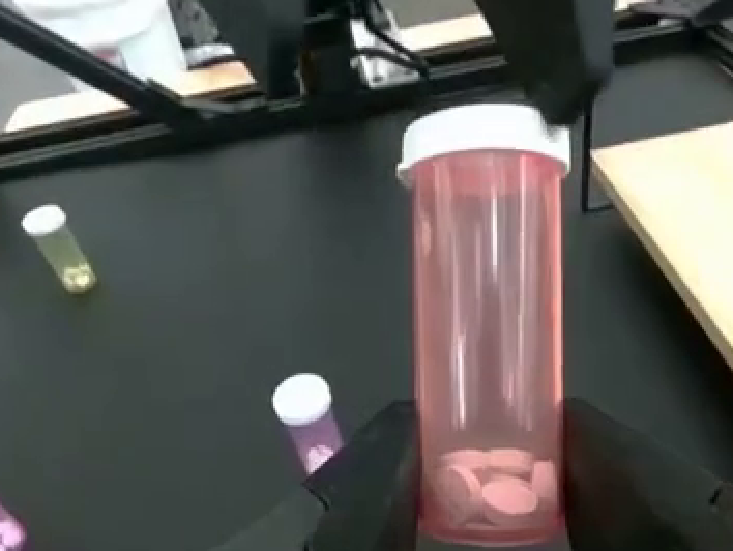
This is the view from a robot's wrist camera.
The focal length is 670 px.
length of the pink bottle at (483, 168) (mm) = 66
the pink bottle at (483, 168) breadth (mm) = 22
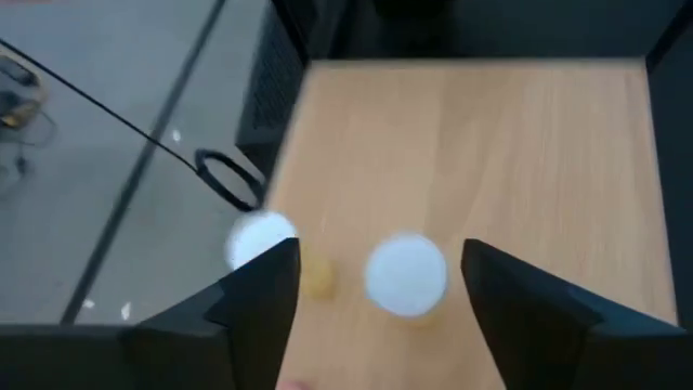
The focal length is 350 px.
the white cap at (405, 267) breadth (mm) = 25
